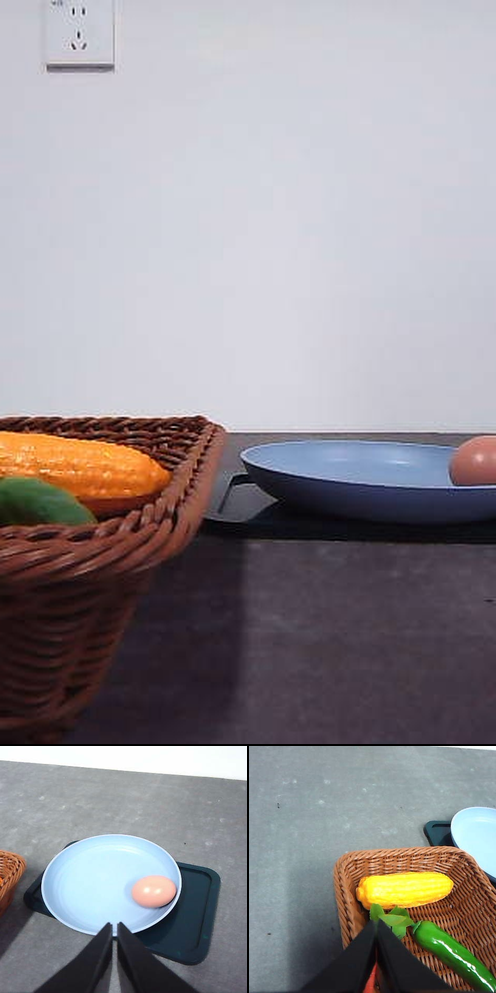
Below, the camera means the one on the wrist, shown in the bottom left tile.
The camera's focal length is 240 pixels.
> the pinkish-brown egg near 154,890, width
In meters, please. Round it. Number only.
0.06
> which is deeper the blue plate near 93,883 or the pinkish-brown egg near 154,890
blue plate
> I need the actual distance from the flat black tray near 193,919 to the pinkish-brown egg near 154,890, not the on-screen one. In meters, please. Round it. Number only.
0.07
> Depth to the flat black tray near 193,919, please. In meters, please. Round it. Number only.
0.31
